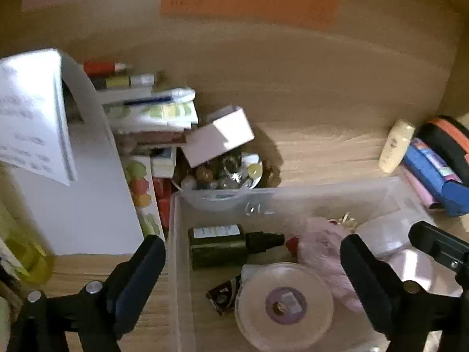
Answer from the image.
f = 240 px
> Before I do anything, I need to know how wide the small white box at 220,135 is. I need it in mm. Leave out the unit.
36
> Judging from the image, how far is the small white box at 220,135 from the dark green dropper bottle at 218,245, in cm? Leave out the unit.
10.5
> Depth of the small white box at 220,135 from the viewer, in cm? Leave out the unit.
23.4
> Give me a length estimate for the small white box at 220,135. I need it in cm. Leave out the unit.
7.1
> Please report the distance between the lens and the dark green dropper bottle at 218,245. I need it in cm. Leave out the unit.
20.7
